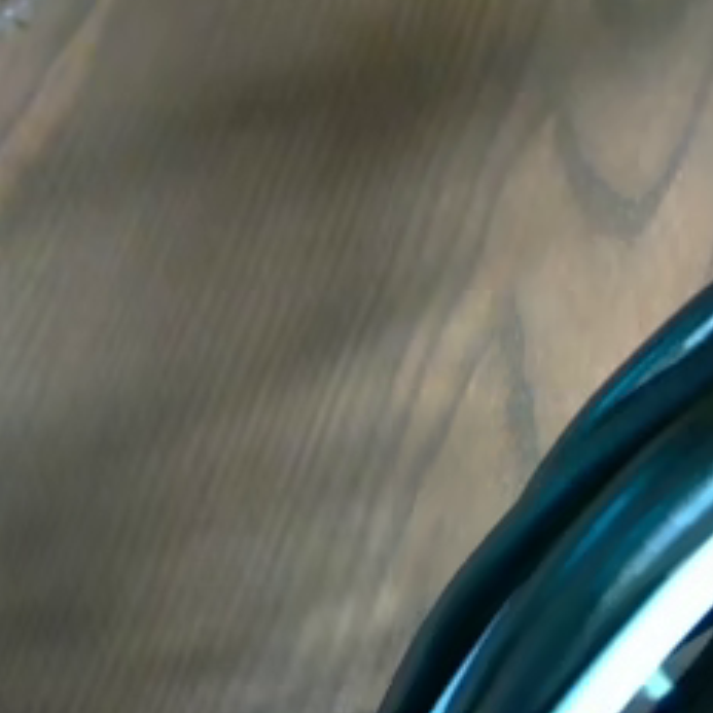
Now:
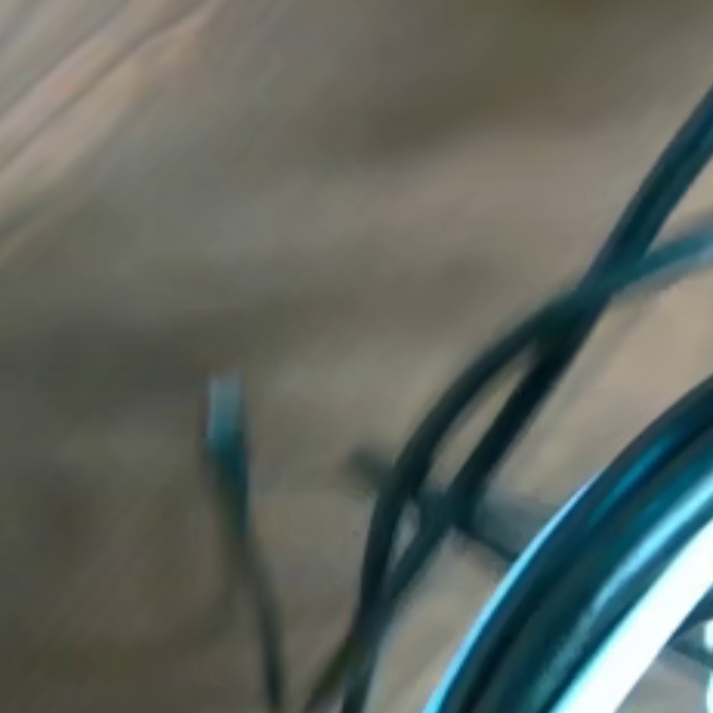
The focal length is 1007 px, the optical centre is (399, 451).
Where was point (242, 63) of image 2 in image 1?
[16, 326]
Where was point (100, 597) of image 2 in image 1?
out of view
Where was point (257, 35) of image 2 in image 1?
[25, 297]
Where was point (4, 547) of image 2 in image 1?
out of view
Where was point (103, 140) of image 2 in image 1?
out of view
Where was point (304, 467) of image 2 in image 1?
[157, 686]
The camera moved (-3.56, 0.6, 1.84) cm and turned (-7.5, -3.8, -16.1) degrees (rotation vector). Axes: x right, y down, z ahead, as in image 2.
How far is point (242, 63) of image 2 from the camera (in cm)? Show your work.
Match in image 1: (16, 326)
Lens distortion: small
Corrected for the turn = (16, 326) rotated by (7.5, 3.8, 16.1) degrees = (147, 101)
Disparity in x = 147 - 242 = -95 px
Pixels from centre = 147 - 399 = -252 px
Depth = (focal length * move right - pixels from centre * move ahead) / disparity = (1007 * (-3.56) - (-252) * 1.84) / (-95) = (-3584.92 - (-463.68)) / (-95) = -3121.24 / (-95) = 32.9 cm
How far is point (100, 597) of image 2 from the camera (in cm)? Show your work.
Match in image 1: out of view, so can't triangulate
Depth by eye ~ 27.9 cm
